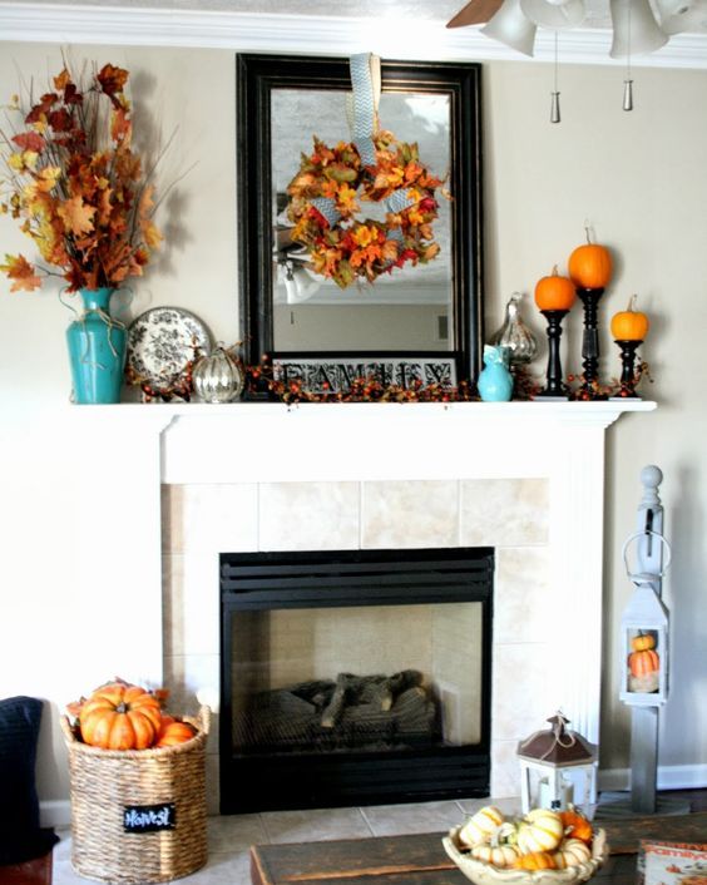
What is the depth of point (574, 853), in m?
2.215
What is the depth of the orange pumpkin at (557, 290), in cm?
393.6
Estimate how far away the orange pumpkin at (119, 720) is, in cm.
346.9
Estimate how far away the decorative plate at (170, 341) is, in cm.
381.2
